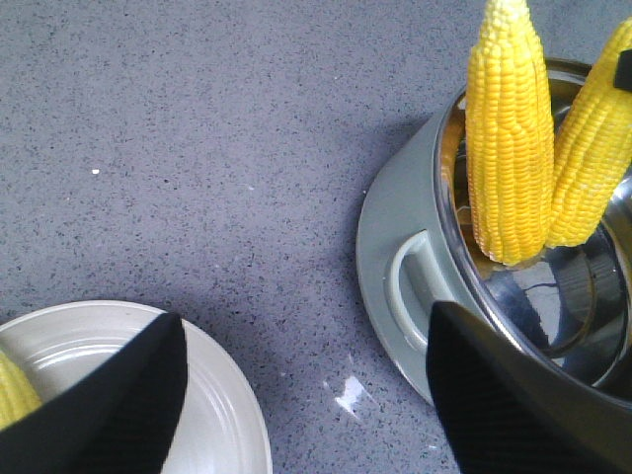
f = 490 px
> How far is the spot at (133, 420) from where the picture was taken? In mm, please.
83 mm
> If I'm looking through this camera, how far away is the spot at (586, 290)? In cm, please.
38.8 cm
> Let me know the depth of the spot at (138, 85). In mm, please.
402 mm
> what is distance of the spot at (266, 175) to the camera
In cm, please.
39.9 cm
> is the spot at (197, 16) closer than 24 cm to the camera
no
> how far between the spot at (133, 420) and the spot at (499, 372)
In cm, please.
6.3 cm
